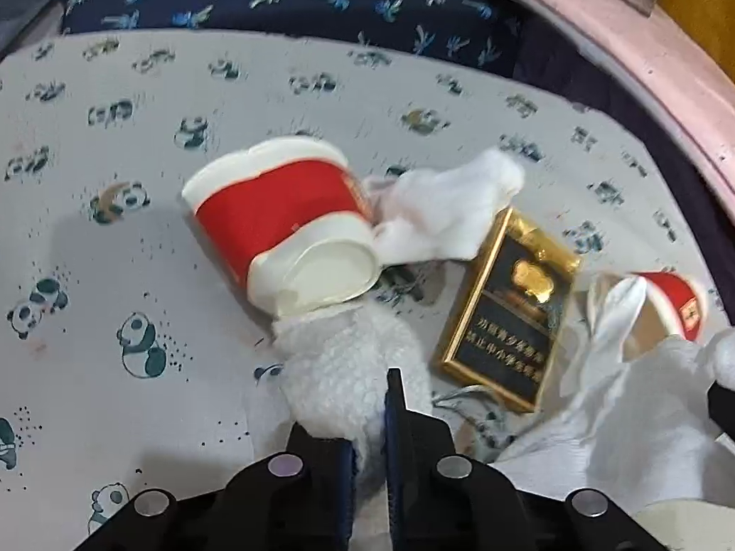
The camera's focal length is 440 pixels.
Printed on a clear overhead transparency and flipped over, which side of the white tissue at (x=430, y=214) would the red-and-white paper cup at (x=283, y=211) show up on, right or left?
right

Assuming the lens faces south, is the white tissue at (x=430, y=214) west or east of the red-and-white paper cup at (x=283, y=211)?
west

